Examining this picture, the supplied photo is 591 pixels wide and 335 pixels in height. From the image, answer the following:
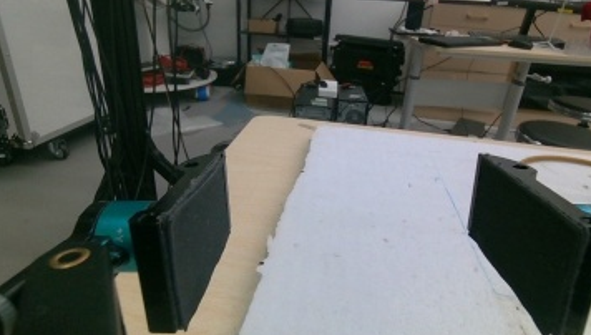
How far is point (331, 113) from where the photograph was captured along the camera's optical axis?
150.4 centimetres

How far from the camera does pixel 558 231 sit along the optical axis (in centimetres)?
6.9

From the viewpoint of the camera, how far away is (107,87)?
3.404ft

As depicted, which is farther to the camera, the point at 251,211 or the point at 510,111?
the point at 510,111

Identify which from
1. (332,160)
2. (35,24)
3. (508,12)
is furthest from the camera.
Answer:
(508,12)

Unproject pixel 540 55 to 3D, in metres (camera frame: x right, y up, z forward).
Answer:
(0.968, 0.443, 1.350)

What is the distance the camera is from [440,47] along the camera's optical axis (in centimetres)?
133.8

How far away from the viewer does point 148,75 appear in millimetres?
2370

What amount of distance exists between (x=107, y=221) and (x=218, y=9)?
325.8 cm

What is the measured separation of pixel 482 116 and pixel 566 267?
106.11 inches

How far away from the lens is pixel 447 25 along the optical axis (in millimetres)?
2261

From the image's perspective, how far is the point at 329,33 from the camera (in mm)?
2930

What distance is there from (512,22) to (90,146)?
2542mm

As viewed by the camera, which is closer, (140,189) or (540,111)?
(140,189)

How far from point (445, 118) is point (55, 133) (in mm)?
2330

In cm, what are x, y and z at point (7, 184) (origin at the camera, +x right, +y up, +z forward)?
(-117.3, -7.0, 152.0)

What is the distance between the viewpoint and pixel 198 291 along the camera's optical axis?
83 mm

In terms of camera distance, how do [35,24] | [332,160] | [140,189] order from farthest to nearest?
[35,24] > [140,189] > [332,160]

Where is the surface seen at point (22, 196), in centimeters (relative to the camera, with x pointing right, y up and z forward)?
(-105.9, -11.2, 144.6)

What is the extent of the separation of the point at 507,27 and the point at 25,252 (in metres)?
2.646

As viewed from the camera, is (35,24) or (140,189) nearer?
(140,189)

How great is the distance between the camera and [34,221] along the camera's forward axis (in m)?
1.313
